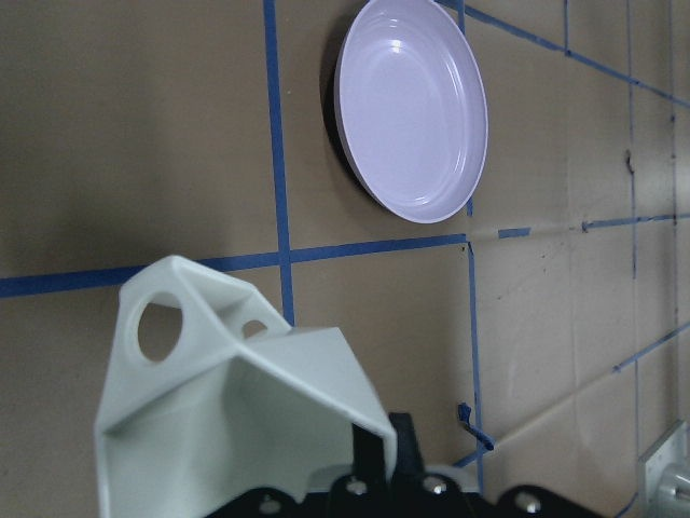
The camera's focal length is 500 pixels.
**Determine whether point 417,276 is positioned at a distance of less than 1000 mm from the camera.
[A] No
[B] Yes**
[B] Yes

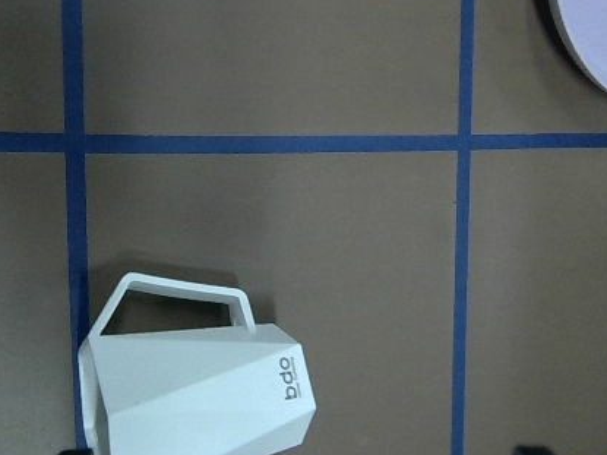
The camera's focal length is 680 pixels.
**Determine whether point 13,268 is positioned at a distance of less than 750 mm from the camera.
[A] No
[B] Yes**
[B] Yes

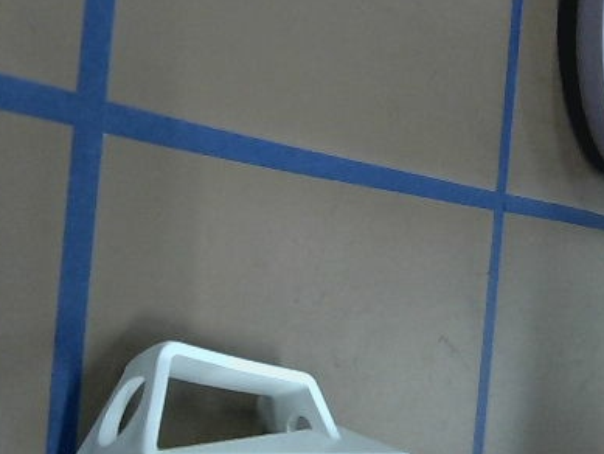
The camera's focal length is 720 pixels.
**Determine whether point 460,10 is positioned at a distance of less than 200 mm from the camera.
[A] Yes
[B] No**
[B] No

